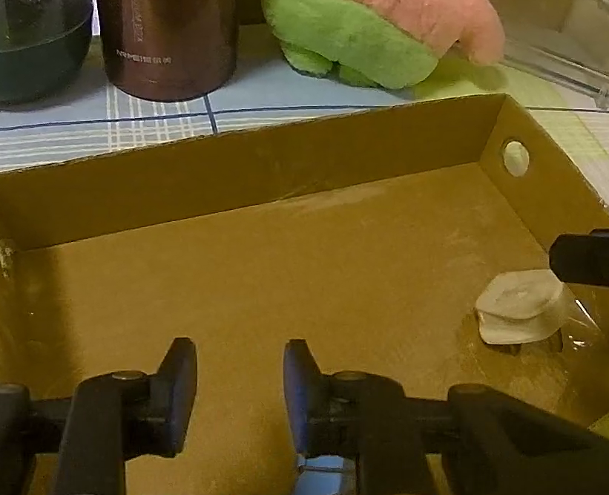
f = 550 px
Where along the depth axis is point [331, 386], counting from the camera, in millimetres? About 105 mm.
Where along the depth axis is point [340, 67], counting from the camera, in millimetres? About 448 mm.
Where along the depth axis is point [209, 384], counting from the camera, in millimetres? About 261 mm.
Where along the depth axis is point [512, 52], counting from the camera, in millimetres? About 498 mm.
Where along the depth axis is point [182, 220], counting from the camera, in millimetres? About 320 mm.
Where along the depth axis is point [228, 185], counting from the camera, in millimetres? About 315 mm.
